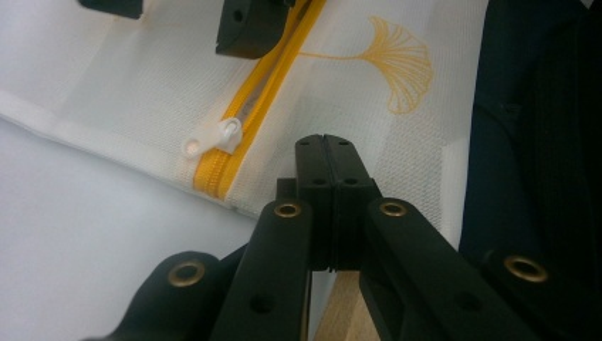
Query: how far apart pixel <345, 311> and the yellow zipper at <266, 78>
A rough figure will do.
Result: Best guess: 9 cm.
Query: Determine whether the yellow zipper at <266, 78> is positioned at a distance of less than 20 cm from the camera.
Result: Yes
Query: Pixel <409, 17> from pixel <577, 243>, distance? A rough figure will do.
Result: My estimate is 14 cm.
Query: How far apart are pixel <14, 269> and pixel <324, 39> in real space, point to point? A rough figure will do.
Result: Just about 15 cm.
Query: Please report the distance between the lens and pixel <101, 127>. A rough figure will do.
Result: About 12 cm.
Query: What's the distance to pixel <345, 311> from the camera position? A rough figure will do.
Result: It's 10 cm away.
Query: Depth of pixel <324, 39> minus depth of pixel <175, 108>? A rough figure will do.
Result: It's 2 cm farther away.
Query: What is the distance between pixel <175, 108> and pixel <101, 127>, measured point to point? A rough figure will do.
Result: Somewhere around 3 cm.
